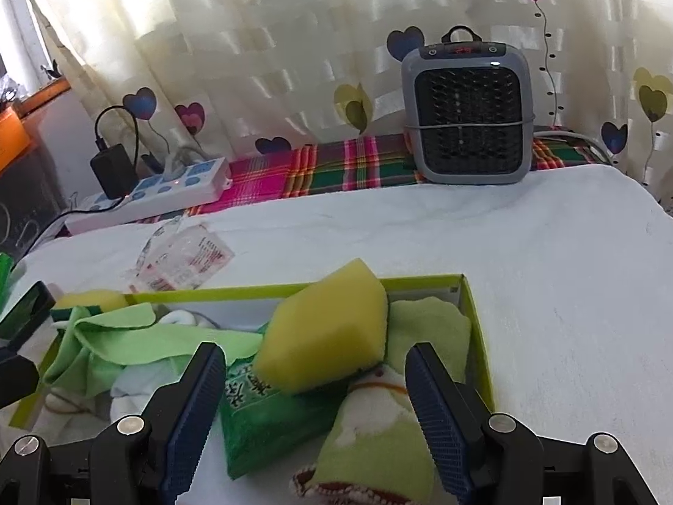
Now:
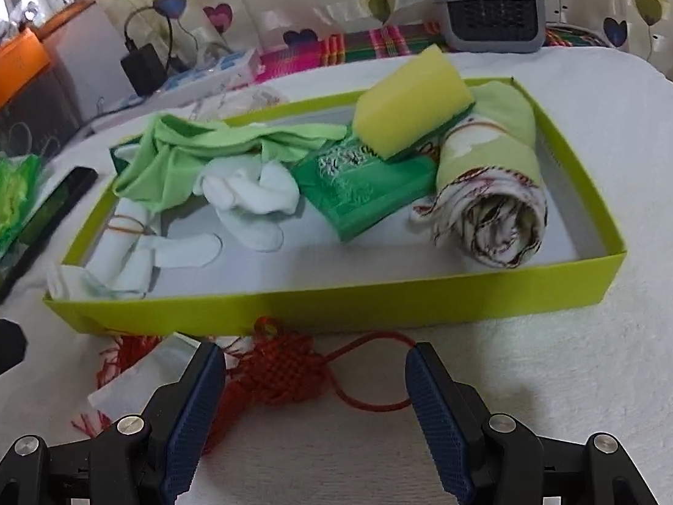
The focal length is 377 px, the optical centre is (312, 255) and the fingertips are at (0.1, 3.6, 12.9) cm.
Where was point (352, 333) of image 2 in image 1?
out of view
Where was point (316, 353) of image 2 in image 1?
out of view
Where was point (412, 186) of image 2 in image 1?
[311, 428]
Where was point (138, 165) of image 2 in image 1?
[63, 359]
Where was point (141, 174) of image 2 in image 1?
[67, 368]
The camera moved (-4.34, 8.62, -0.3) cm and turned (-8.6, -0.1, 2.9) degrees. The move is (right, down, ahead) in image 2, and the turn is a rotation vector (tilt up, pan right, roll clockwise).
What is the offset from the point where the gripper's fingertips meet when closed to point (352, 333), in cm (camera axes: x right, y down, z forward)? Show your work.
Match in image 1: out of view, so can't triangulate
Depth ~ 14.4 cm
Right of the camera = (x - centre x) * depth / focal length = (352 - 312) * 14.4 / 377 = 1.5 cm
Down from the camera = (y - centre y) * depth / focal length = (333 - 255) * 14.4 / 377 = 3.0 cm
From the fingertips = (right, down, depth) - fingertips = (1.5, 3.0, 14.4) - (0.1, 3.6, 12.9) = (1.4, -0.6, 1.5) cm
Between the fingers? no
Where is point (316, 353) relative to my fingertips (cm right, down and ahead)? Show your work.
Match in image 1: out of view, so can't triangulate
Depth ~ 14.1 cm
Right of the camera = (x - centre x) * depth / focal length = (316 - 312) * 14.1 / 377 = 0.1 cm
Down from the camera = (y - centre y) * depth / focal length = (353 - 255) * 14.1 / 377 = 3.7 cm
From the fingertips = (right, down, depth) - fingertips = (0.1, 3.7, 14.1) - (0.1, 3.6, 12.9) = (0.0, 0.1, 1.2) cm
Between the fingers? maybe
